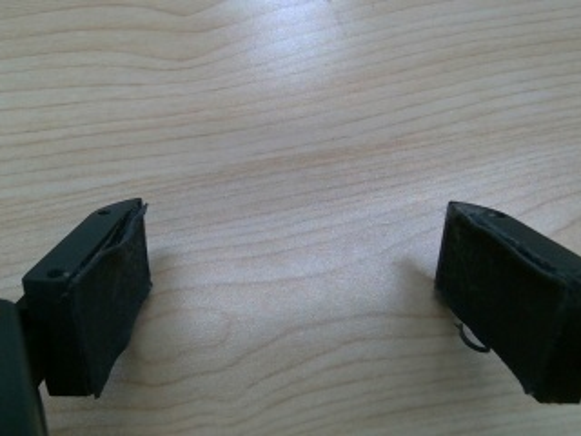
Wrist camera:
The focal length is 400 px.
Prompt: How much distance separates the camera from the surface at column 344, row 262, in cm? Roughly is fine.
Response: Approx. 13 centimeters.

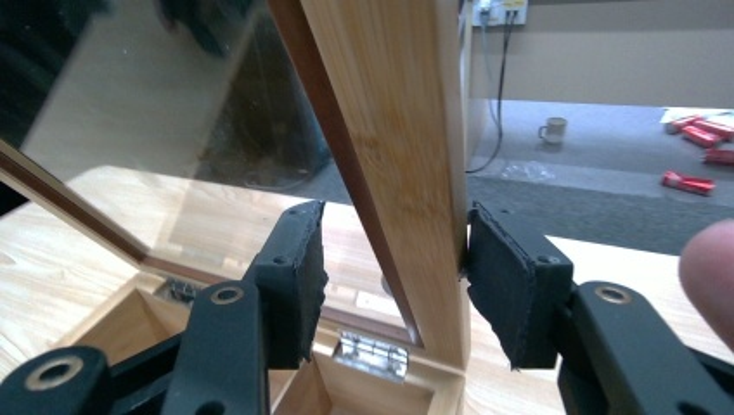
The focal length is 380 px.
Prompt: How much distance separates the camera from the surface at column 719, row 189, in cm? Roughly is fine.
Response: Approx. 133 centimeters.

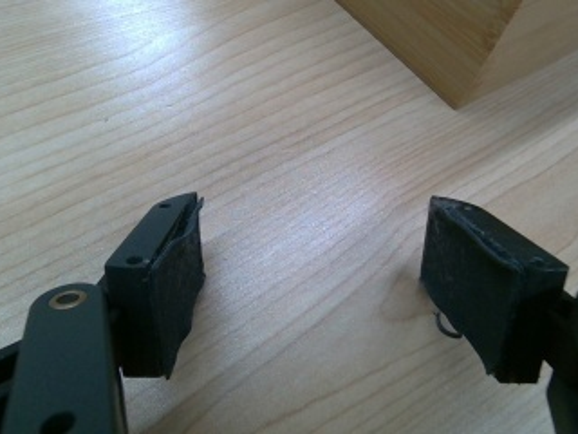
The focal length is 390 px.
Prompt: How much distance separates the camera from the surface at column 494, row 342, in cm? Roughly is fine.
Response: Approx. 7 centimeters.

